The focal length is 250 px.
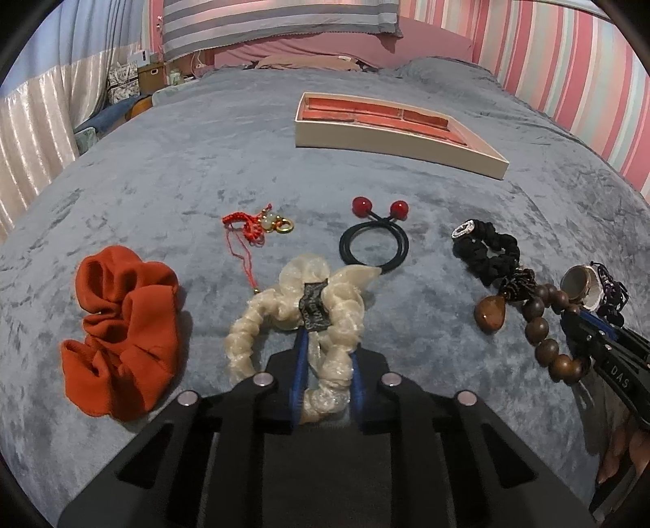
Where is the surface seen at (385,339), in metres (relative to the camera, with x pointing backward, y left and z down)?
(-0.132, -0.033, 0.040)

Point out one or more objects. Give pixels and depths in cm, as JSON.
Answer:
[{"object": "bed", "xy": [162, 171], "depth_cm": 24.6}, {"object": "cream scrunchie", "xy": [284, 317], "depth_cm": 12.1}, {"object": "tray", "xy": [400, 140], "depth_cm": 28.3}]

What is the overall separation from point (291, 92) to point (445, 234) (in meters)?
0.628

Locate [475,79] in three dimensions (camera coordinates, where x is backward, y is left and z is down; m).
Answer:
(-1.033, -0.942, -1.180)

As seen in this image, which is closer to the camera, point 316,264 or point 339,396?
point 339,396

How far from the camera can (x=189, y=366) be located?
11.2 cm

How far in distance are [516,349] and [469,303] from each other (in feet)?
0.172

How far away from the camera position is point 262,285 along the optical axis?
150 millimetres

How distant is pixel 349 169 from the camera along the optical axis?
25.5 cm

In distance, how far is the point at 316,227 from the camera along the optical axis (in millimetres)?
188

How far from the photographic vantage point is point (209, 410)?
0.216 ft

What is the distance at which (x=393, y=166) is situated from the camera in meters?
0.273

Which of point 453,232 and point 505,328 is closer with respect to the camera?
point 505,328

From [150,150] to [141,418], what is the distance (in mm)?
386

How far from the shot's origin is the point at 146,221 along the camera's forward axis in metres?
0.182

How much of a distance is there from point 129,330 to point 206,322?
0.048 metres

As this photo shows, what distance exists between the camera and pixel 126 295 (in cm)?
9.4

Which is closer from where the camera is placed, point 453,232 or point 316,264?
point 316,264
